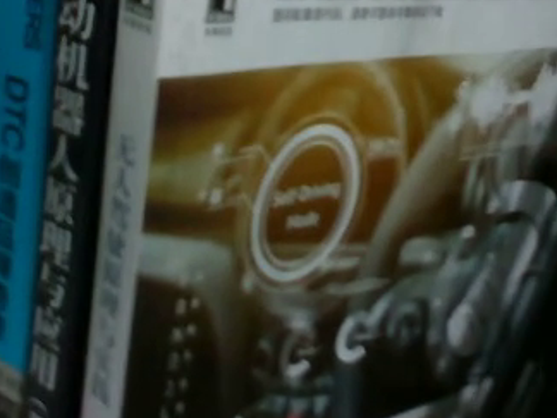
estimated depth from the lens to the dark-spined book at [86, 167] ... 8 inches
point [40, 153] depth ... 8 inches
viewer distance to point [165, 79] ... 7 inches
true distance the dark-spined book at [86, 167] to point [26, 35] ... 1 inch
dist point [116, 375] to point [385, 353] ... 4 inches
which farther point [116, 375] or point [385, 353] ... point [385, 353]
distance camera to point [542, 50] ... 11 inches
